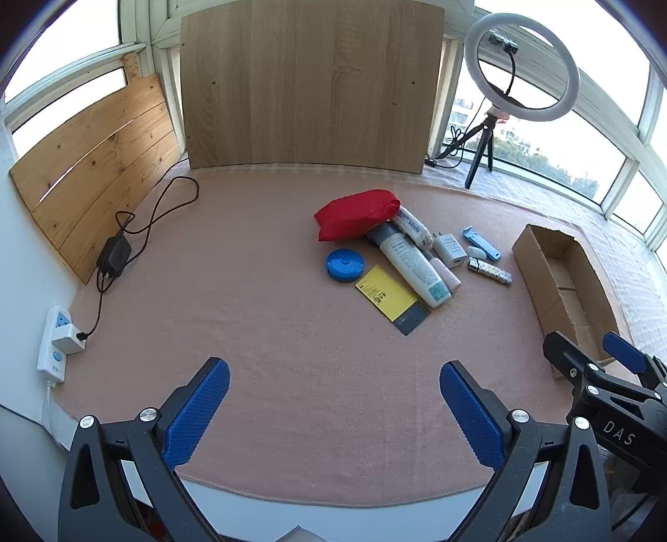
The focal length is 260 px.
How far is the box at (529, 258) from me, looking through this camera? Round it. 33 cm
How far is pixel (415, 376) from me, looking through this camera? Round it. 26 cm
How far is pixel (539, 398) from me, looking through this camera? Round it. 24 cm
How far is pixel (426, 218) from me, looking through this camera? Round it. 42 cm
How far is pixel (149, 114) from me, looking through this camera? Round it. 38 cm
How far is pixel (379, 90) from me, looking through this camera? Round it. 39 cm
